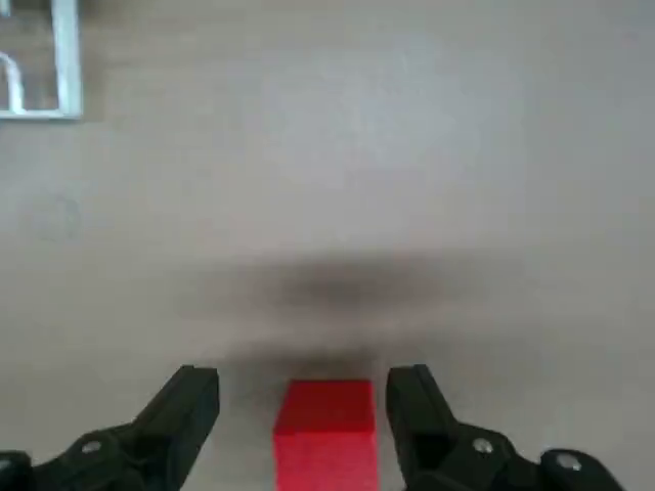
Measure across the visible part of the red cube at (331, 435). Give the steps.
Real size ≈ 4.6 cm
Edge pixels: (273, 435), (376, 435)
Size in the image = 376 - 273 = 103 px
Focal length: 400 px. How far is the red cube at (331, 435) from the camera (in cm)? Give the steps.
Depth = focal length · real size / size in the image = 400 · 4.6 / 103 = 17.9 cm
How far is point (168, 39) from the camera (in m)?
0.214
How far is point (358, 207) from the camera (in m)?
0.218
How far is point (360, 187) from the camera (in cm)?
21.7
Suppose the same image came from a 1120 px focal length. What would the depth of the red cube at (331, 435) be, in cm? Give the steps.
Depth = focal length · real size / size in the image = 1120 · 4.6 / 103 = 50.0 cm
